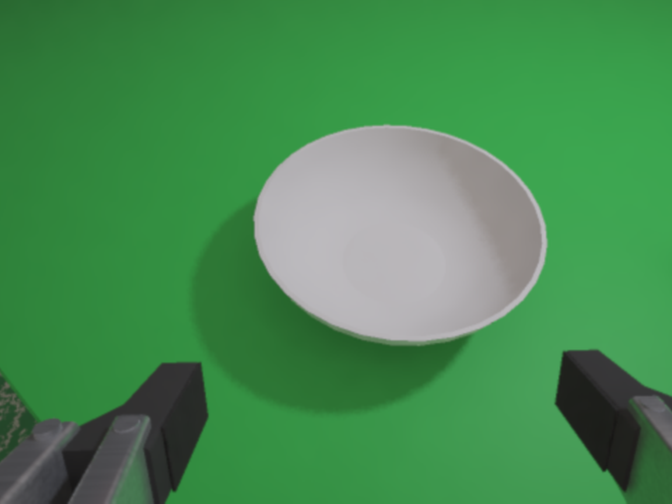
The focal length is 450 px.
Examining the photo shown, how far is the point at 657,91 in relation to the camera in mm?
505

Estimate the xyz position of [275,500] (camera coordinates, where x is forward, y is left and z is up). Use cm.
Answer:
(24.8, 3.3, -13.6)

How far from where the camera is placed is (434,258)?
347 mm

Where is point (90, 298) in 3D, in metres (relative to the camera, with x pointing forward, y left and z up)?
(0.335, 0.175, -0.034)

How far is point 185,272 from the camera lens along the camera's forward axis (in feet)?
1.141

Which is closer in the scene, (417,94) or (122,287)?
(122,287)

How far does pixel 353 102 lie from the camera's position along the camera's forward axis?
0.490 metres

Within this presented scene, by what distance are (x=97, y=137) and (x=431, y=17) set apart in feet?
1.522

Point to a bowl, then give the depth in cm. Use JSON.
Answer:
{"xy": [399, 234], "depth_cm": 36.3}

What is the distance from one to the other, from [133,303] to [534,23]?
0.631m

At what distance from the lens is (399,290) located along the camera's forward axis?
32.8cm

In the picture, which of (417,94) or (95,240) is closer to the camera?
(95,240)

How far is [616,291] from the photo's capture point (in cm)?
32.8

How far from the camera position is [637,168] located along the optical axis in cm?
41.7

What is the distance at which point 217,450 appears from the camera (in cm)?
26.6

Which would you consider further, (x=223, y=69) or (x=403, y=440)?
(x=223, y=69)

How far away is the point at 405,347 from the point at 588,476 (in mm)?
131

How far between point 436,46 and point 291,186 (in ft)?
1.162
